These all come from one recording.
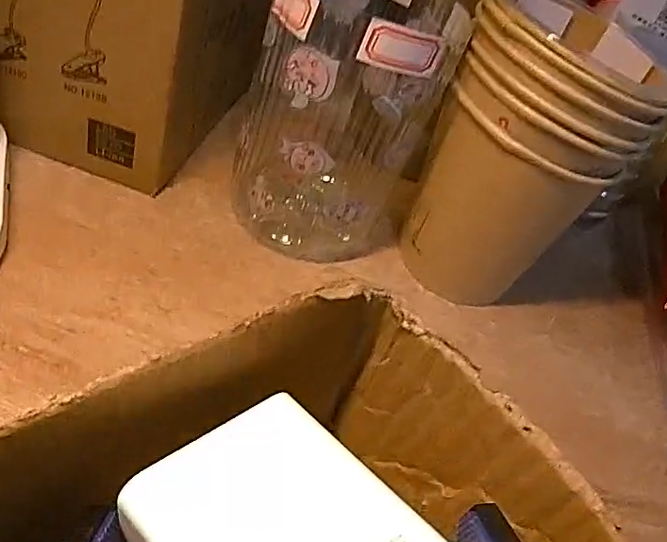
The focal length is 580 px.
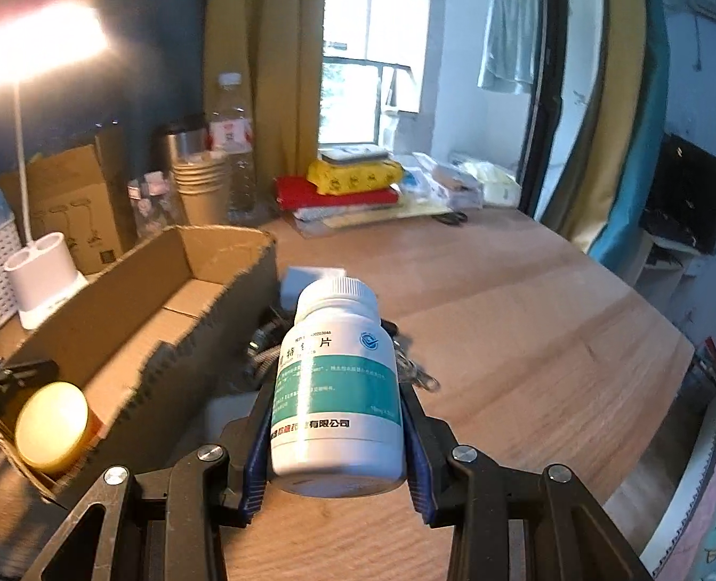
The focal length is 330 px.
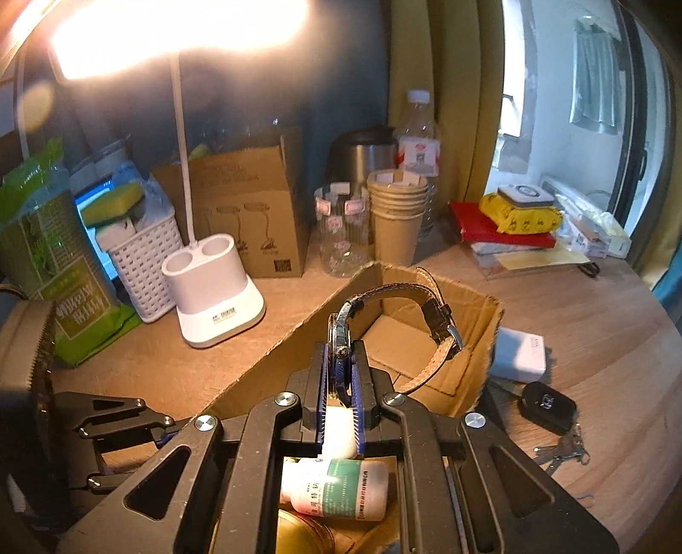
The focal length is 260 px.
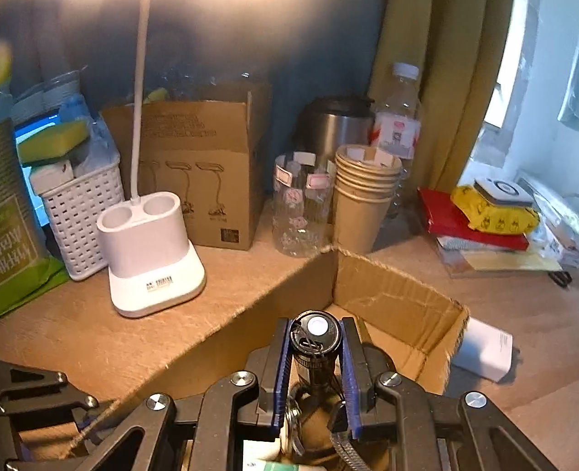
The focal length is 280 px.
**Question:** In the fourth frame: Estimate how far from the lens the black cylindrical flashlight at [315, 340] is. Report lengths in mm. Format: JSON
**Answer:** {"estimate_mm": 106}

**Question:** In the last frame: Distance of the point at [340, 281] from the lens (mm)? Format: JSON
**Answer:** {"estimate_mm": 245}

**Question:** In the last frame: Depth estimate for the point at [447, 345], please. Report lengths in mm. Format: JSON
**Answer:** {"estimate_mm": 165}

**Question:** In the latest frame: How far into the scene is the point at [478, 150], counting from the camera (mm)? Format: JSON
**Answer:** {"estimate_mm": 1753}

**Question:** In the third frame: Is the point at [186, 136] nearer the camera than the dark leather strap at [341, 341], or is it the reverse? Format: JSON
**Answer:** {"estimate": "dark leather strap at [341, 341]"}

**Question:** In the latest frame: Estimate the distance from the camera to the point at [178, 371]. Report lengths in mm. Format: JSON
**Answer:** {"estimate_mm": 138}

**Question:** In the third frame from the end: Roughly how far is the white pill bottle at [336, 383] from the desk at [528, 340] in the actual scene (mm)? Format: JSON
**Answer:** {"estimate_mm": 267}

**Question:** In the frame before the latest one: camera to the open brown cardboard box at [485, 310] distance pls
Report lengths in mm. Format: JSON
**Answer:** {"estimate_mm": 195}

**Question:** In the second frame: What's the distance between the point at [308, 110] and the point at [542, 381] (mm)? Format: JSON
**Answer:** {"estimate_mm": 490}

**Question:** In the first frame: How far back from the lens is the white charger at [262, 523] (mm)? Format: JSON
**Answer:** {"estimate_mm": 97}

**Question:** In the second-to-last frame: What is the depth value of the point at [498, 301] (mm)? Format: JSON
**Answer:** {"estimate_mm": 182}

